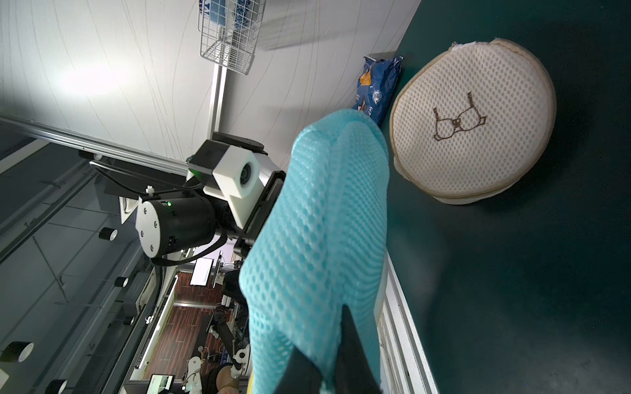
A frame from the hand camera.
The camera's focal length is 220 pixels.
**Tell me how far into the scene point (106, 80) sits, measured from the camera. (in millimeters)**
566

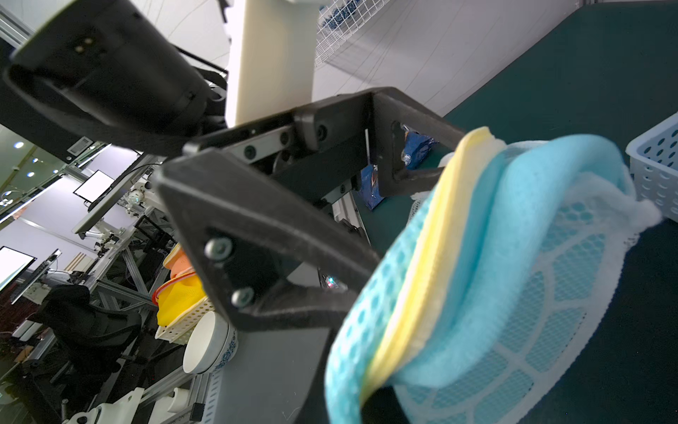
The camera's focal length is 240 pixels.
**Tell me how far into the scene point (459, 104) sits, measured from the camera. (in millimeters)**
678

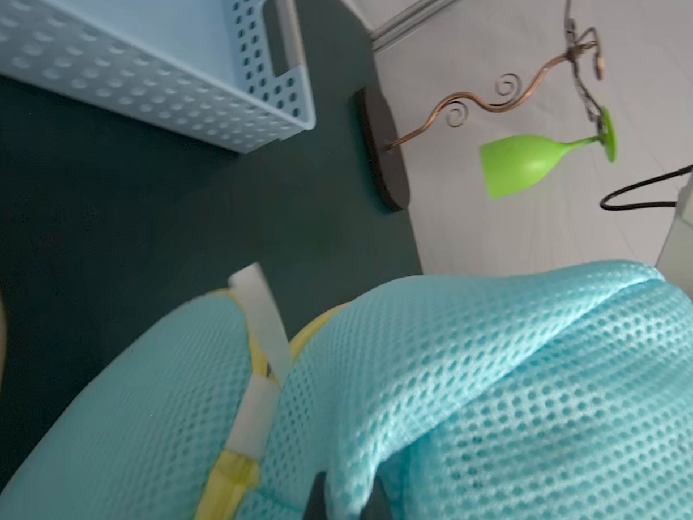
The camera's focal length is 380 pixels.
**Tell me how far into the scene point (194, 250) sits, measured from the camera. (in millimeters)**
318

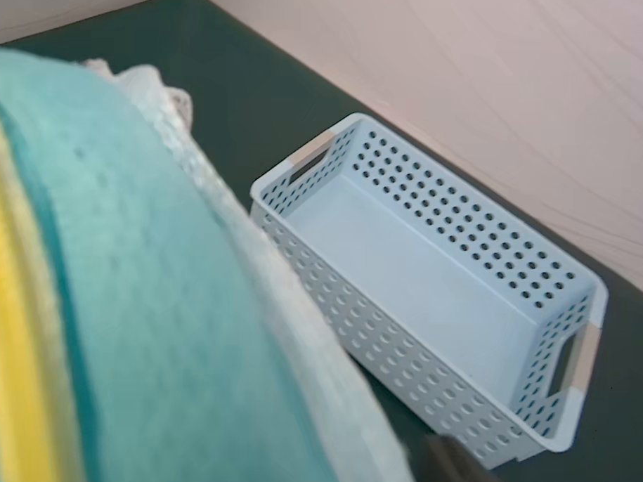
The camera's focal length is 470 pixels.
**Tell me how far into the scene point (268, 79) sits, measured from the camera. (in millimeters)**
719

